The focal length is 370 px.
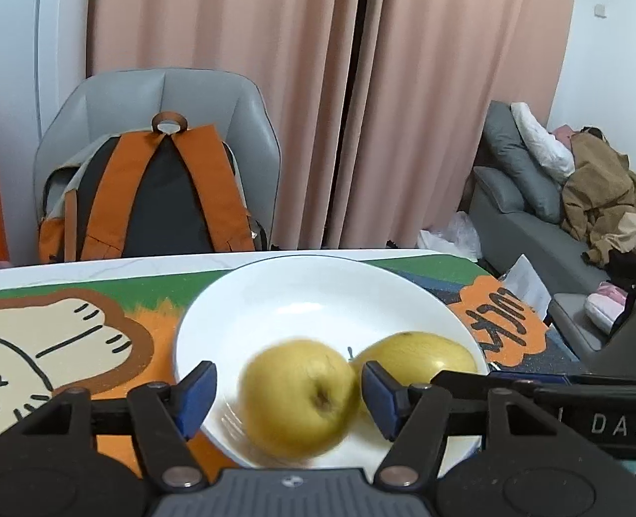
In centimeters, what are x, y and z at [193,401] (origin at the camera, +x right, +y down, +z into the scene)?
(-3.7, 4.3, 10.2)

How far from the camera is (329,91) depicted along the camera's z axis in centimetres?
134.2

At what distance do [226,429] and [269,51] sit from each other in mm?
1330

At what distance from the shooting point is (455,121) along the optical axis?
1.642 m

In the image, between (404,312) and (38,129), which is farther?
(38,129)

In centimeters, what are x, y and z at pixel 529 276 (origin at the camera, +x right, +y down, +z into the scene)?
(92.8, 6.4, 142.9)

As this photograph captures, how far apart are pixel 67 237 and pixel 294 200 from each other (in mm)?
1145

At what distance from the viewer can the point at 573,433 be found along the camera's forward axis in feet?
0.205

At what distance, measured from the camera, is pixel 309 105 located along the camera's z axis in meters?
1.341

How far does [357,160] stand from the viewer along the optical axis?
5.109ft

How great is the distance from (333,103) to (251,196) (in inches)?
35.66

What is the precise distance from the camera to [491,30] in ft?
4.652

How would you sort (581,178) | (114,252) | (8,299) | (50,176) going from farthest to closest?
(581,178), (50,176), (114,252), (8,299)

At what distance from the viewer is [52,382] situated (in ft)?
0.634

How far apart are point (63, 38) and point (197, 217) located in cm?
65.1

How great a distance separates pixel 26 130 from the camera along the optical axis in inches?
25.01

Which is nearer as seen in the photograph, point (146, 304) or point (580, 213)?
point (146, 304)
